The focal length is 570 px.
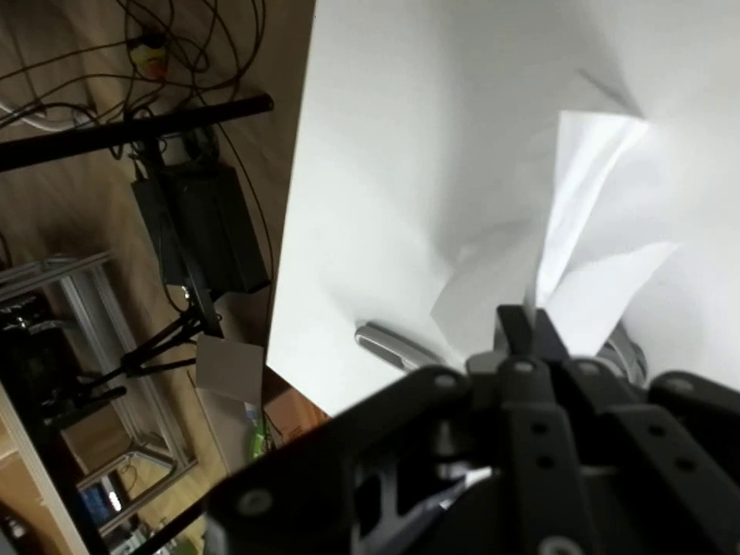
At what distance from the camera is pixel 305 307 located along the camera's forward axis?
48.3 cm

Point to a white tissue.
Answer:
[573, 193]

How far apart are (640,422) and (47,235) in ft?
9.97

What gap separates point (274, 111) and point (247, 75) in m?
0.12

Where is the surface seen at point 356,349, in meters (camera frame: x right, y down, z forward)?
(-0.010, 0.059, 0.461)

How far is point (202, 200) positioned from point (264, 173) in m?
0.21

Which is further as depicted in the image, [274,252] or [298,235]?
[274,252]

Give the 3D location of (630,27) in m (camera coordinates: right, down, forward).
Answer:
(0.118, -0.113, 0.247)

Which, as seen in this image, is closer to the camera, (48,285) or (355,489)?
(355,489)

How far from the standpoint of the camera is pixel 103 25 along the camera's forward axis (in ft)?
5.70

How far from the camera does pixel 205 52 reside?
1.51 metres

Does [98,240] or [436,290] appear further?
[98,240]

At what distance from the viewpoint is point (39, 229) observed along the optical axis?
2.75 metres

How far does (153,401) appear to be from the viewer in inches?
103.77

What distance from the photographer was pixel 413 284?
0.39 meters

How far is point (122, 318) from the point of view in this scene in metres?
2.51

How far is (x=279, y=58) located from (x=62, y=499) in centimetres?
102.9

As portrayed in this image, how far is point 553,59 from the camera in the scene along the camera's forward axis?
274 mm
